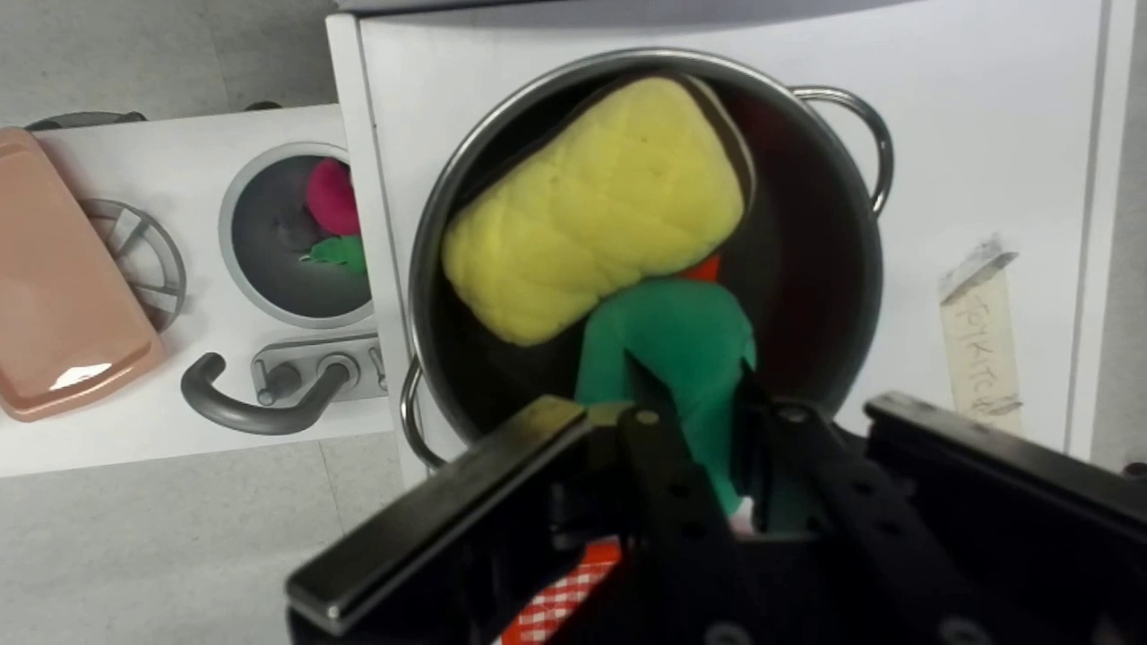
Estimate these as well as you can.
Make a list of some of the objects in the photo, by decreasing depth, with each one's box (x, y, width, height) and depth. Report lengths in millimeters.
- toy kitchen sink: [0, 106, 392, 371]; 587 mm
- yellow plush corn: [442, 75, 313, 271]; 151 mm

